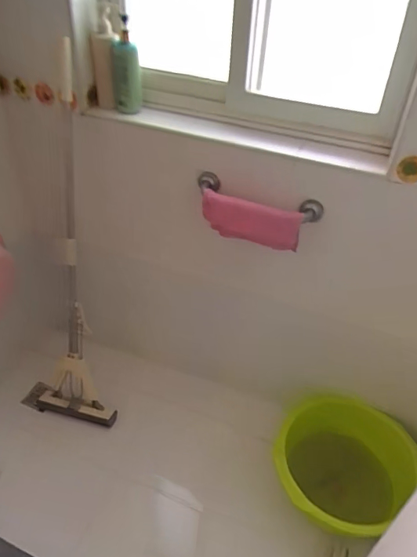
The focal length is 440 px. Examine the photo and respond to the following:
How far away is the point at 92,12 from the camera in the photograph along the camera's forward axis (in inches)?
46.61

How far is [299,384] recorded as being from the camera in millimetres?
1598

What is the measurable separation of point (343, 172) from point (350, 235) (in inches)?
7.04

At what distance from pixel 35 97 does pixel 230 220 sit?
28.70 inches

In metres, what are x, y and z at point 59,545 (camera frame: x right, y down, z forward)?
(-0.462, 0.830, 1.371)

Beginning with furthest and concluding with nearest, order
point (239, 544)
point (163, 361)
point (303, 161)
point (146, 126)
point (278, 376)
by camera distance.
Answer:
point (163, 361), point (278, 376), point (239, 544), point (146, 126), point (303, 161)

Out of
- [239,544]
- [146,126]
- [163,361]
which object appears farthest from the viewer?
[163,361]

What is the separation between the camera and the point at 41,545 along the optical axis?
1362mm

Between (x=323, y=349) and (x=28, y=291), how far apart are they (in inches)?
48.03

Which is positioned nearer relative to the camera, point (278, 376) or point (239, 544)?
point (239, 544)

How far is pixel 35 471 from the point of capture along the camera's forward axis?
1.54m

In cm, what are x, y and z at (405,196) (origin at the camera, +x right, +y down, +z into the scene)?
(45.8, -19.0, 102.5)

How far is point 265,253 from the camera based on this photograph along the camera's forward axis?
138.6 centimetres

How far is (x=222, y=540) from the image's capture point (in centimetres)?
138.6

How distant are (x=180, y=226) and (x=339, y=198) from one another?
1.905ft

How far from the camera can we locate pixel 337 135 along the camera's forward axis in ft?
3.73

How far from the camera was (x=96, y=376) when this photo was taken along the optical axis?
1791 mm

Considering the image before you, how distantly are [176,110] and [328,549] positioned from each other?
54.18 inches

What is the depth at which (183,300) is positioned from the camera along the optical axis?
5.510 ft

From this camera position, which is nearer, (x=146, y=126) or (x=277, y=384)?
(x=146, y=126)

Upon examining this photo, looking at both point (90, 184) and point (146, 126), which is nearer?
point (146, 126)

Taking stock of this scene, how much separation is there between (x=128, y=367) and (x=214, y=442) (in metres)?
0.46

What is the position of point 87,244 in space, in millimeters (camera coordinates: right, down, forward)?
(-456, -129, 1661)
